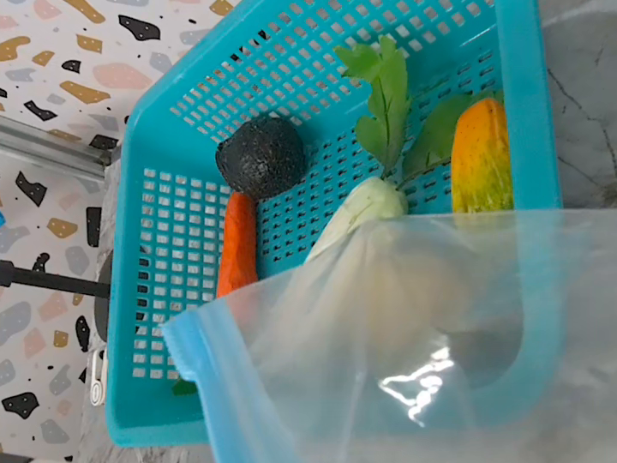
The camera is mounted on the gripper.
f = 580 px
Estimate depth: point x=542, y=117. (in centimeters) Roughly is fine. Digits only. 21
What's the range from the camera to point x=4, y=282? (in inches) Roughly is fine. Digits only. 23
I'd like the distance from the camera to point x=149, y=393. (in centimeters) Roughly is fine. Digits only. 43
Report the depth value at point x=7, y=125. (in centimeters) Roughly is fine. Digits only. 76
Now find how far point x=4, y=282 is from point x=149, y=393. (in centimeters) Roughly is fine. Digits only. 25
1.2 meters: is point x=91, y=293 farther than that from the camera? Nope.
